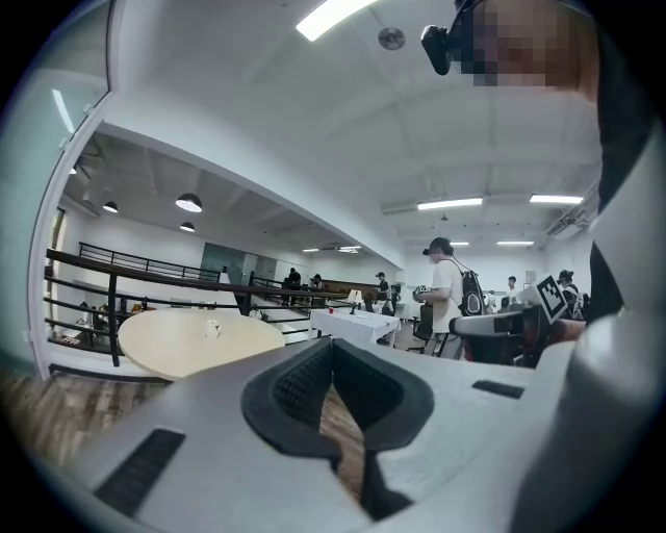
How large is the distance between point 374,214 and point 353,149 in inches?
70.80

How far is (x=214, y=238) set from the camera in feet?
17.96

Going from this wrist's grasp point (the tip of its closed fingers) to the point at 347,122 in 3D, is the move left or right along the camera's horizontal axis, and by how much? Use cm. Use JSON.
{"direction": "right", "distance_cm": 22.2}

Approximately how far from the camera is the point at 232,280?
257.61 inches

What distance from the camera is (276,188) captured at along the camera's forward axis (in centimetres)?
175.7

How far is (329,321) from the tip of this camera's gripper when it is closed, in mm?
1921

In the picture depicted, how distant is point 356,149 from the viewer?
8.340 feet

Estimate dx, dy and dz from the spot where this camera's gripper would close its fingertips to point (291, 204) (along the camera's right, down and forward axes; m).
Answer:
(-0.562, -0.878, 1.913)

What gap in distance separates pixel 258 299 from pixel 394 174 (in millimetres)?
6455

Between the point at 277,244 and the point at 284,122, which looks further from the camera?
the point at 277,244

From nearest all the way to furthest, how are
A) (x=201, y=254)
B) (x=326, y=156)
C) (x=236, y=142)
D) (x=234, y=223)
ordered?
(x=236, y=142) → (x=326, y=156) → (x=201, y=254) → (x=234, y=223)

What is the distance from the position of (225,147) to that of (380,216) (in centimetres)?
396.1

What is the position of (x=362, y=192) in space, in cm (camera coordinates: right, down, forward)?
(71.9, -175.2, 352.9)

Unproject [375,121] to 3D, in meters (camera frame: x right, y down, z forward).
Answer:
(0.663, -2.249, 1.898)

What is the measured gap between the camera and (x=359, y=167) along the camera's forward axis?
2989 mm

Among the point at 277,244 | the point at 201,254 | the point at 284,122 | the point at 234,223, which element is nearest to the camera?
the point at 284,122

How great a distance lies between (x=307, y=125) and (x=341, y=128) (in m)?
0.57

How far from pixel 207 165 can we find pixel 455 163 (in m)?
3.92

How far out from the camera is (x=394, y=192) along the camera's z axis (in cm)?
359.0

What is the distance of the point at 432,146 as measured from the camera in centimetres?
208.6

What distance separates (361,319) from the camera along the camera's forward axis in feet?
6.30

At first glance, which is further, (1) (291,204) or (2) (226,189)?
(2) (226,189)

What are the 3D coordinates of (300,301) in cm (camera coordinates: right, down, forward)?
(-125.3, 140.8, 591.6)

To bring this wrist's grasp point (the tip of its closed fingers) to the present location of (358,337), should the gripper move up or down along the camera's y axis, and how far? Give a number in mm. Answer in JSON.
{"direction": "down", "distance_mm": 738}

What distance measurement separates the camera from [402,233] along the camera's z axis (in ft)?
18.30

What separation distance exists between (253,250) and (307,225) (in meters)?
2.87

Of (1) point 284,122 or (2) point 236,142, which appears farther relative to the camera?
(1) point 284,122
